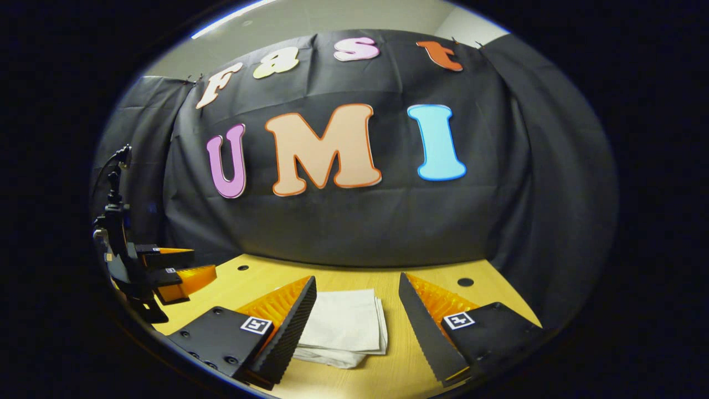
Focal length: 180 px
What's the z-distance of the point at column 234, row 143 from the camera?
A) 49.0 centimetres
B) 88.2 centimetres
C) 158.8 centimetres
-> A)
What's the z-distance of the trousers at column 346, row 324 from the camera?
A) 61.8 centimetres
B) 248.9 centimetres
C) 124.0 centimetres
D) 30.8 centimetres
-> D)
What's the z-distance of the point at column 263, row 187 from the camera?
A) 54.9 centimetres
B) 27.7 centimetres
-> A)
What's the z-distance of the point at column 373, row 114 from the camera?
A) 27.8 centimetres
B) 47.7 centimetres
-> B)
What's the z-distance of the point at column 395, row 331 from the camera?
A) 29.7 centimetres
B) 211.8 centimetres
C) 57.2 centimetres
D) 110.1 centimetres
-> A)
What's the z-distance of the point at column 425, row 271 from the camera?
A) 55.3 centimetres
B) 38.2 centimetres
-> A)
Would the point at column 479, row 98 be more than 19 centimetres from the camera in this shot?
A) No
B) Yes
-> B)
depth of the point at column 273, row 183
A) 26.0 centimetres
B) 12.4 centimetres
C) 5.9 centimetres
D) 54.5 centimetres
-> D)
